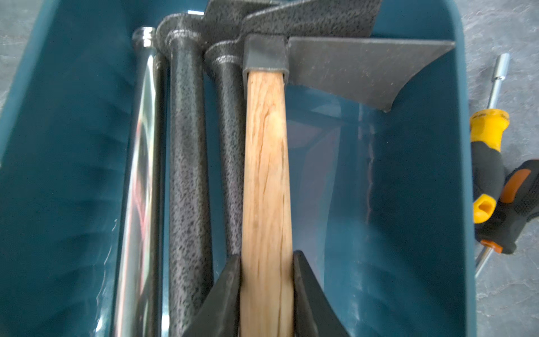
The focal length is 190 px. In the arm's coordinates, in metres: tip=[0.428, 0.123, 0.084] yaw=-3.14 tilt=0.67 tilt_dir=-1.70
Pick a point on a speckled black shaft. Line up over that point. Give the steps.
Speckled black shaft: at (189, 248)
Where the gripper would land: (266, 272)
Gap right in the picture ≈ -0.040 m
Gap up in the picture ≈ 0.010 m
Picture right, in the arm's axes = (cos(yaw), sin(yaw)) = (cos(-3.14), sin(-3.14)) = (-1.000, -0.002)
Picture up, in the arm's axes = (-sin(yaw), cos(yaw)) = (0.002, -1.000)
Move = gap right * picture right + gap up * picture up = -0.040 * (-1.000, -0.002) + 0.010 * (0.002, -1.000) = (0.040, -0.010) m
Target = tip + move = (0.428, 0.123) + (0.040, -0.010) = (0.468, 0.113) m
Length of the move = sqrt(0.040^2 + (-0.010)^2) = 0.041 m
Lined up already (within 0.02 m)? 0.041 >= 0.02, so no
